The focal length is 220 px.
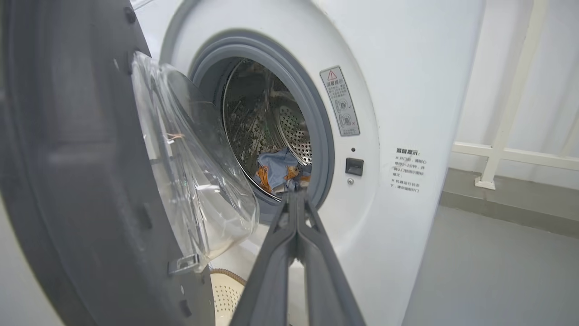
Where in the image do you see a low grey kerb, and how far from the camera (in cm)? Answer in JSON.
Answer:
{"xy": [506, 213], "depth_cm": 81.9}

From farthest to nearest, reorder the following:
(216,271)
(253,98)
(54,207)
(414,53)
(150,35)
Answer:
(253,98) > (216,271) > (150,35) > (414,53) > (54,207)

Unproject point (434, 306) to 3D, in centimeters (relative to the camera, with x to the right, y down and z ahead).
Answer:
(37.1, 36.7, 54.7)

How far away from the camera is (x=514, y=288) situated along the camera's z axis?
57.1 cm

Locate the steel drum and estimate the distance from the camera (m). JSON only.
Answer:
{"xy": [253, 118], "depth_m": 0.600}

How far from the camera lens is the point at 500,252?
687 mm

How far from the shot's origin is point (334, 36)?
0.732ft

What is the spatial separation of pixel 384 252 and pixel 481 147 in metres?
0.89

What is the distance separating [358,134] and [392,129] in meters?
0.04

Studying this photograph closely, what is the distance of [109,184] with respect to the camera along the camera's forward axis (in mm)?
99

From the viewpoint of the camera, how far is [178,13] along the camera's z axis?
330 millimetres

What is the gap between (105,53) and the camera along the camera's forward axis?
0.381 feet

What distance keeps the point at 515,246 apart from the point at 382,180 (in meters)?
0.84

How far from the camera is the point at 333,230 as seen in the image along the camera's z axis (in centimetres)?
33.3

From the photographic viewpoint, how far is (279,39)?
26.3 cm

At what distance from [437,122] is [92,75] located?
0.24 m

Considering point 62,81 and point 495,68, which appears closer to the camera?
point 62,81

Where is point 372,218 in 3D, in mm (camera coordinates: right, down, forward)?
(102, 68, 268)
